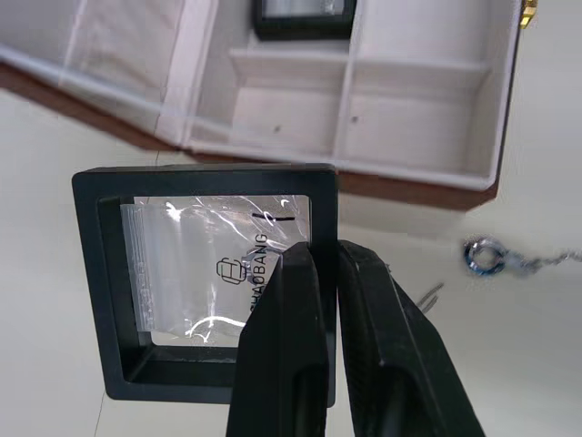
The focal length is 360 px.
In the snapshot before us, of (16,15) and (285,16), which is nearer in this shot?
(16,15)

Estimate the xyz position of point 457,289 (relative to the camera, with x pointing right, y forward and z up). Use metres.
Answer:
(0.101, 0.214, -0.043)

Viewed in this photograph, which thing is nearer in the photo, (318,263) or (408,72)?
(318,263)

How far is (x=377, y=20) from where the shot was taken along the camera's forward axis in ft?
0.765

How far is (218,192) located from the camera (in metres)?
0.095

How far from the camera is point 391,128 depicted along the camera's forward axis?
0.741ft

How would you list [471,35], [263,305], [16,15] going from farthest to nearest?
[471,35]
[16,15]
[263,305]

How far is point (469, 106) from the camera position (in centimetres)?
21.6

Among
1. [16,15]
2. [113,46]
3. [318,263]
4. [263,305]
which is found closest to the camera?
[263,305]

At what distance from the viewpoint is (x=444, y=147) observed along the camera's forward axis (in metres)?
0.220

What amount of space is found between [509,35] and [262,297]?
7.04 inches

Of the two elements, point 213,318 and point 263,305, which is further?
point 213,318

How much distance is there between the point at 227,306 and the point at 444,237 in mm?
155

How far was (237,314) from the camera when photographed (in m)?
0.114

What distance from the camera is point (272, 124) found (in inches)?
9.54

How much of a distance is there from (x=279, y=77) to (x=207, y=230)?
0.535 feet

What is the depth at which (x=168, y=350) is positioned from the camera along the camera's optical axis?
11.7cm

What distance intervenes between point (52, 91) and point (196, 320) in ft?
0.355

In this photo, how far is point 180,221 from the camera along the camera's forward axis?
0.107 metres

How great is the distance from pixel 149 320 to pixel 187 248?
27 millimetres

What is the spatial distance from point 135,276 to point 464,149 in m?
0.196

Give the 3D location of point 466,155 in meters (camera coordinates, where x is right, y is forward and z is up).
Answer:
(0.105, 0.212, 0.038)

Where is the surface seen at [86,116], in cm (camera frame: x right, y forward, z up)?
(-9.1, 15.8, 4.5)
